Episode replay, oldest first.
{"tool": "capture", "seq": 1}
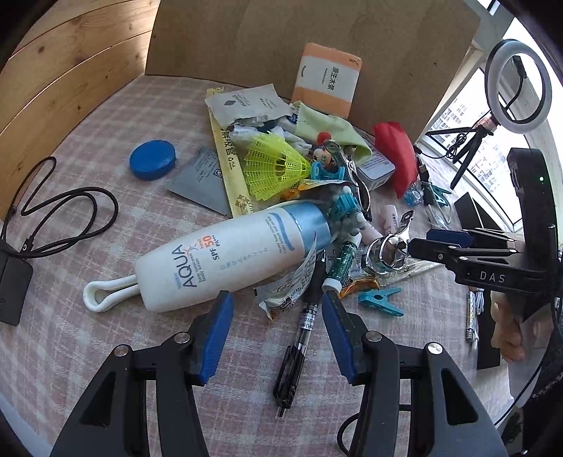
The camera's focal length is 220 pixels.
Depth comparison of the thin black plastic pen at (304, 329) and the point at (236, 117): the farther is the point at (236, 117).
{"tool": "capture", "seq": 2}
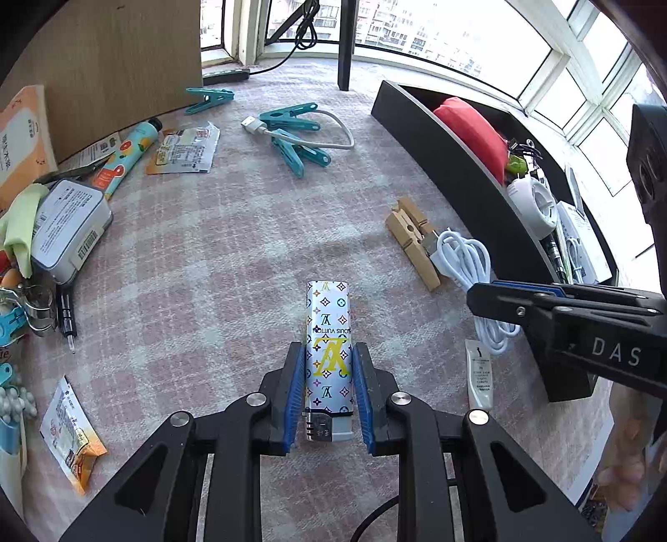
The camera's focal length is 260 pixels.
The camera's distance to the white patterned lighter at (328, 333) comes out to 122 mm.
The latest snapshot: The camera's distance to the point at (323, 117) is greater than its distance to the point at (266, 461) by 111 mm.
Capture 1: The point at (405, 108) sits 290 mm from the camera.
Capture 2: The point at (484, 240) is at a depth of 186 mm.
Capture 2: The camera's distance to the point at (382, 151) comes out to 214 mm.
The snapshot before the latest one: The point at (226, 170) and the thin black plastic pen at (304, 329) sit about 154 mm from each other.
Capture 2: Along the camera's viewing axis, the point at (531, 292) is 96 mm out.
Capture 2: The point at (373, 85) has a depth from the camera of 283 mm.
